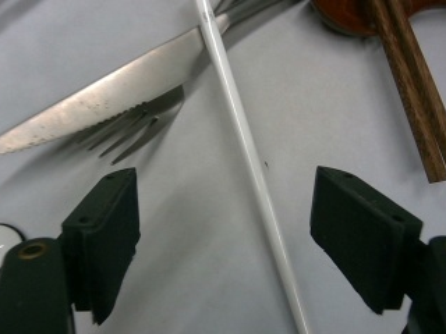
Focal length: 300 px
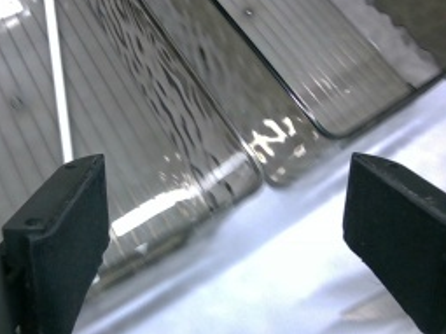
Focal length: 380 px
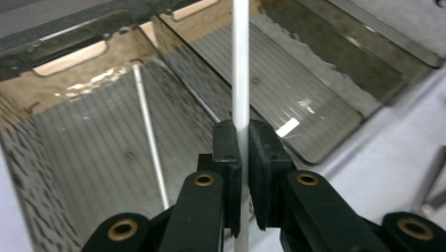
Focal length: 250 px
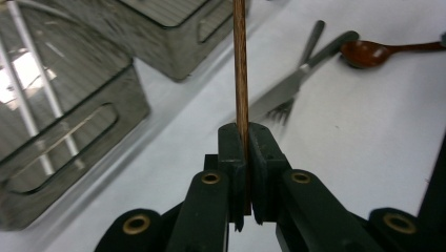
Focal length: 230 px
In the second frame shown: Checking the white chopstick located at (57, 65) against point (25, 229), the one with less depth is point (25, 229).
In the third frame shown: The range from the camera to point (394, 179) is 10.9 inches.
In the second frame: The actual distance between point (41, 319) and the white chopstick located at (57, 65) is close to 8.4 inches.
